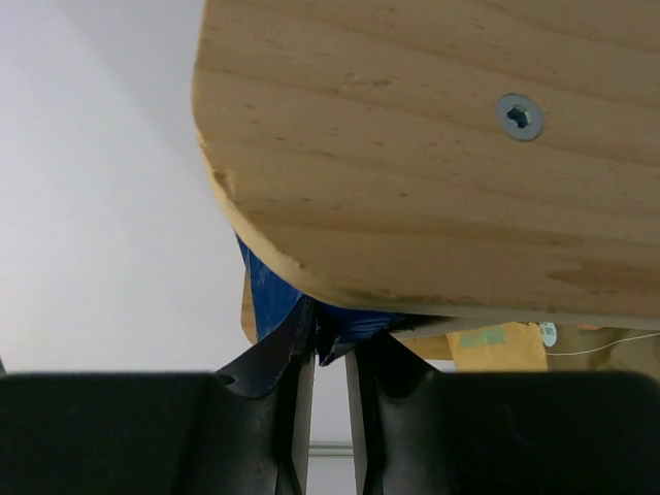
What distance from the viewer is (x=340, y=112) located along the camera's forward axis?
73mm

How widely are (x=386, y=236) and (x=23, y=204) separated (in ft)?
2.320

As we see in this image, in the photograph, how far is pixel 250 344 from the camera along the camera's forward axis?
2.603ft

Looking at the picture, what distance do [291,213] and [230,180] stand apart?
1.1 cm

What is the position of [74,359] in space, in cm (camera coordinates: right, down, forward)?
(-51.7, 21.5, 79.7)

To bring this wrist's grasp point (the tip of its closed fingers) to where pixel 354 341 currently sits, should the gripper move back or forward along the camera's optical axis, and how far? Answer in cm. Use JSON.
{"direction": "back", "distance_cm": 4.6}

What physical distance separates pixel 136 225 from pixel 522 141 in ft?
2.090

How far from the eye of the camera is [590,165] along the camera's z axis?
80 mm

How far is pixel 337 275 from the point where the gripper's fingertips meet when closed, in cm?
8.6

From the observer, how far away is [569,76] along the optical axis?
0.277 ft

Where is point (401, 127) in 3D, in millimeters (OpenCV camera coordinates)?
(12, -23, 74)

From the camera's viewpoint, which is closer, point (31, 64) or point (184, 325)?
point (31, 64)

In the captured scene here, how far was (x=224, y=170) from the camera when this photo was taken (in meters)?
0.065

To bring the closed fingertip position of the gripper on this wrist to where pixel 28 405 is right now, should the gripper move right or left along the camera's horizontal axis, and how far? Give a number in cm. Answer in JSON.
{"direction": "left", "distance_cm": 2.3}

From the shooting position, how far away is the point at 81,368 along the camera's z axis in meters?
0.814

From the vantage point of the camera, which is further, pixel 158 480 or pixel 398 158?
pixel 398 158

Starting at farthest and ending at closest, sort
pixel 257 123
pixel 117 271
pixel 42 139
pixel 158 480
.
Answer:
pixel 117 271, pixel 42 139, pixel 257 123, pixel 158 480

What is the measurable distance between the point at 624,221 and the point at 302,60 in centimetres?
6.9

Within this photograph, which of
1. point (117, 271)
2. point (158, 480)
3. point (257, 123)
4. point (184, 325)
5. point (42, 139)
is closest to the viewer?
point (158, 480)

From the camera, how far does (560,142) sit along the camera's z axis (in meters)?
0.080

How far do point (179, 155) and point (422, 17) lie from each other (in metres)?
0.531

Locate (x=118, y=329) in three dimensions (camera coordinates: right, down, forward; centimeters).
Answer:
(-40.3, 14.5, 74.8)

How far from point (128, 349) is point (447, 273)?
2.791 ft

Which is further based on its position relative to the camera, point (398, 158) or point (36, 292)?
point (36, 292)

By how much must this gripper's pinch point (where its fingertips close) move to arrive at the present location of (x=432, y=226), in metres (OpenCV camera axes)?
(0.019, -0.024, -0.079)

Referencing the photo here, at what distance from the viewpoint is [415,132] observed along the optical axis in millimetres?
75

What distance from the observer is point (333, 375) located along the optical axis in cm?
85.6
